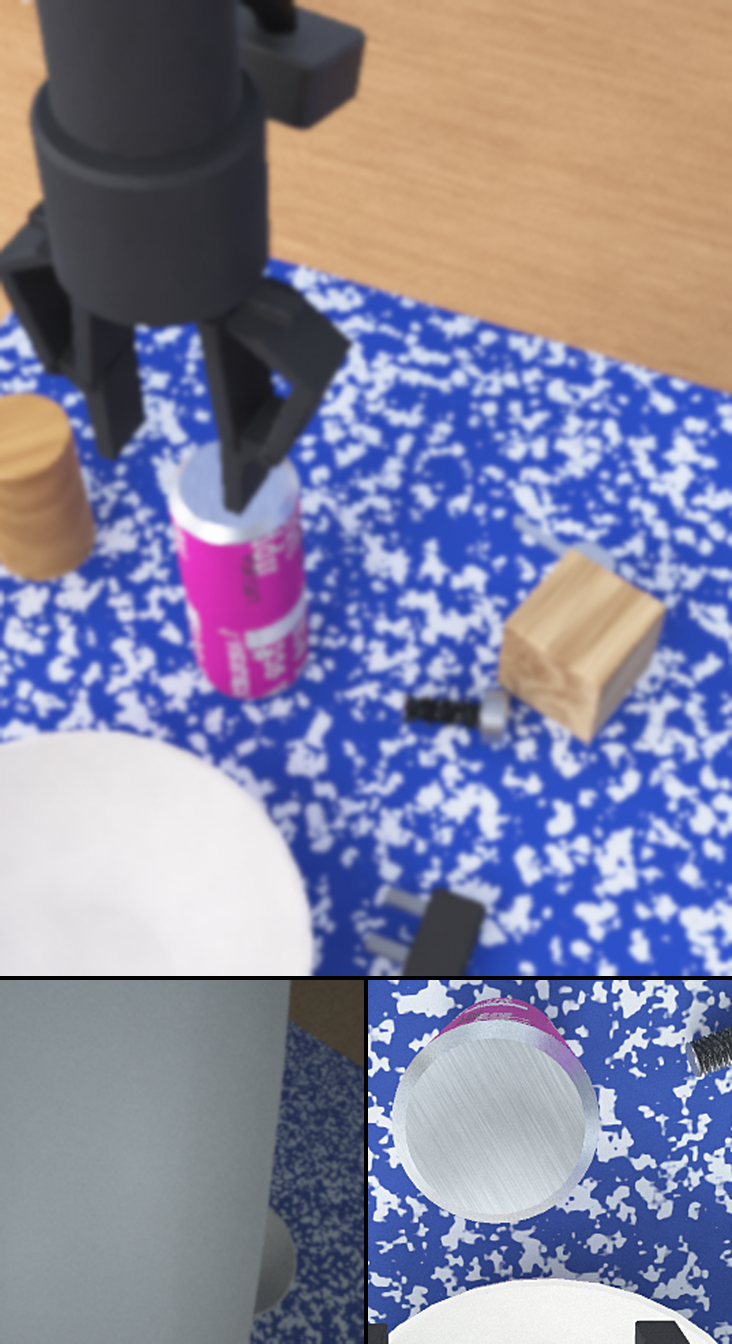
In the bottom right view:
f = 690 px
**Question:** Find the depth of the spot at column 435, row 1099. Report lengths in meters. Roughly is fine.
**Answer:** 0.17 meters.

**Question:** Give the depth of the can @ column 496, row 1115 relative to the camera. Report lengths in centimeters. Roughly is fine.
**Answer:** 17 centimeters.

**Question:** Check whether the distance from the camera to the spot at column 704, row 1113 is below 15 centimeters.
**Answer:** No.

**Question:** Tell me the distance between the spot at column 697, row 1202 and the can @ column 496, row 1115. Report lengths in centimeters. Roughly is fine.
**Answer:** 17 centimeters.

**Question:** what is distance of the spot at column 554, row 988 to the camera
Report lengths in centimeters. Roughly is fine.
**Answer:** 29 centimeters.

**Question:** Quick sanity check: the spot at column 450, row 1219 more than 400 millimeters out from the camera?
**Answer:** No.

